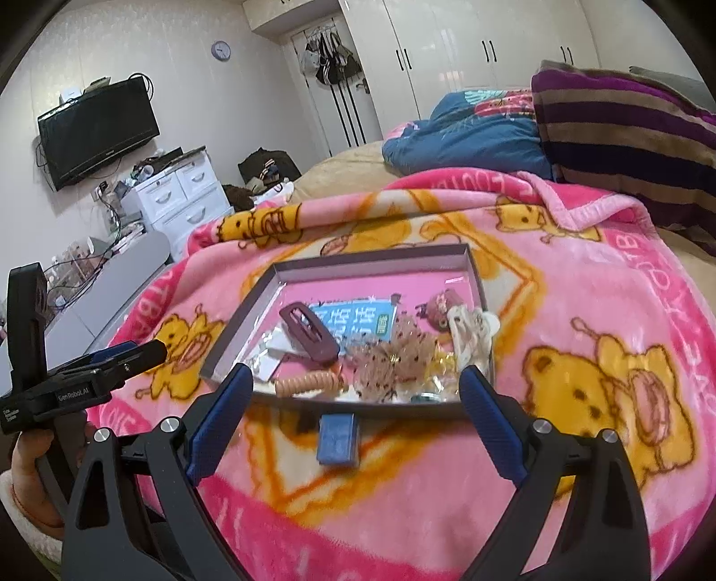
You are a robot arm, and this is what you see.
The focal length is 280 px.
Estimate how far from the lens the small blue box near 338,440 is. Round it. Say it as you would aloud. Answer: Eight inches
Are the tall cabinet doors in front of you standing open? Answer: No, the tall white cabinet doors are closed.
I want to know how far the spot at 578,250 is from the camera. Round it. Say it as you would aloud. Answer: Twelve inches
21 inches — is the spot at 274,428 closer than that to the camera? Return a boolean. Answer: True
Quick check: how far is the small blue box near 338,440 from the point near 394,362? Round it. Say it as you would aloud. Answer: Three inches
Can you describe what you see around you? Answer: I'm in a bedroom, looking at a bed covered with a pink blanket that has yellow bears on it. An open box of small items, including a dark clip and a spotted bow, sits on the blanket with a small blue object in front of it. Behind the bed are white cabinets, and a television hangs on the wall to the left.
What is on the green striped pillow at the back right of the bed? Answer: Nothing, and its stripes are purple and tan, not green.
